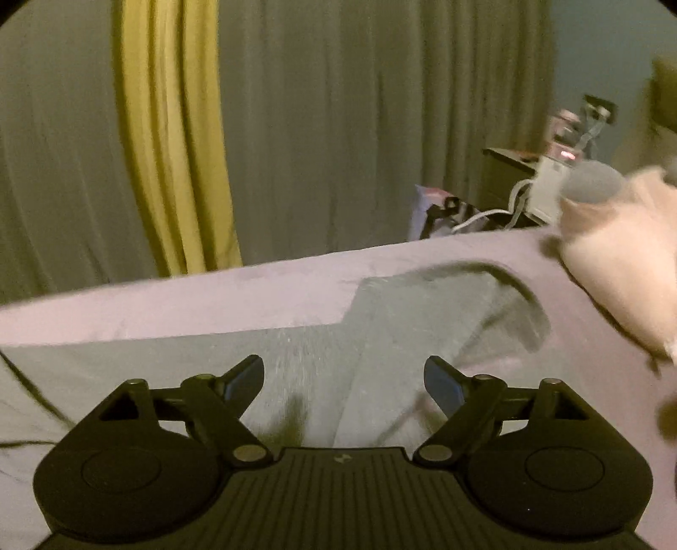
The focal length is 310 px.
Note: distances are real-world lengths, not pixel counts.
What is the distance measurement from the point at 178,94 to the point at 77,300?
73.1cm

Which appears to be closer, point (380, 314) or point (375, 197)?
point (380, 314)

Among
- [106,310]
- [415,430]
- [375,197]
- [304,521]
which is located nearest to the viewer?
[304,521]

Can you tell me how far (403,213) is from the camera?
114.4 cm

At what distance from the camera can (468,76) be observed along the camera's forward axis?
91.0cm

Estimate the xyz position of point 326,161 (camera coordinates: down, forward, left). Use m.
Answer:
(-0.426, 0.962, 0.054)

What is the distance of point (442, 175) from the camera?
1.059m

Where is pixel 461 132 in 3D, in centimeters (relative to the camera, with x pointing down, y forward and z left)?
(-60.6, 101.9, -44.6)

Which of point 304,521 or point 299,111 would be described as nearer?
point 304,521

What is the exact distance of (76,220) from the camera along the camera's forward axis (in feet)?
2.584

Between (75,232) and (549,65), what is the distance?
2075 mm

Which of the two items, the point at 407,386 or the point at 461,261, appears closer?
the point at 407,386

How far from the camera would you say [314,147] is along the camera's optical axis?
925 millimetres

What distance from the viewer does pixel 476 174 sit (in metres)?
1.122

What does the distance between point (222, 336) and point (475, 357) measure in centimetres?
21.9

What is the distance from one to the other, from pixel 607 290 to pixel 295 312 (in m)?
0.375

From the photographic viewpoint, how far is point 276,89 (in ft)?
2.584

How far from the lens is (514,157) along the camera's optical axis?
3.208 ft

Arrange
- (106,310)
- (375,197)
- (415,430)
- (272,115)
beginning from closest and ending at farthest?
(415,430) < (106,310) < (272,115) < (375,197)

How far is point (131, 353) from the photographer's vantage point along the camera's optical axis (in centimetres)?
23.8

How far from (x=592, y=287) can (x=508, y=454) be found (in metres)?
0.385

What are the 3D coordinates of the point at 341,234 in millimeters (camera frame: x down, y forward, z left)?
(-213, 1137, 8)

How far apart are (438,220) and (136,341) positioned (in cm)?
82.8
